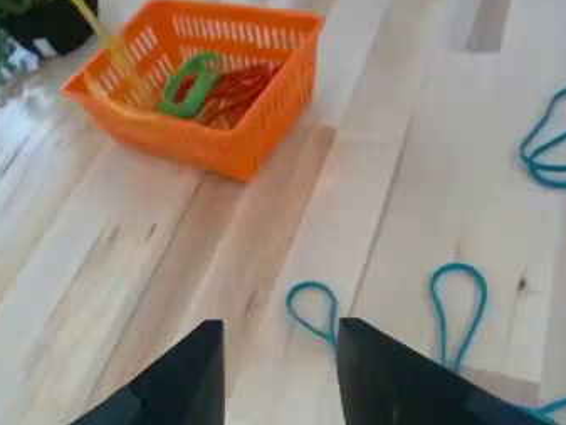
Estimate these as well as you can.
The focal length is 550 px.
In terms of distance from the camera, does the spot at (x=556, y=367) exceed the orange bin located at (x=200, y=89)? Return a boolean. False
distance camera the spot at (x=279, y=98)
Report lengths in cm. The depth is 33.8cm.
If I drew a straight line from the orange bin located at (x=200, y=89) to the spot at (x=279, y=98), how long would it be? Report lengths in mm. roughly 83mm
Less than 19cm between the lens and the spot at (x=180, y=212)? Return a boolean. False
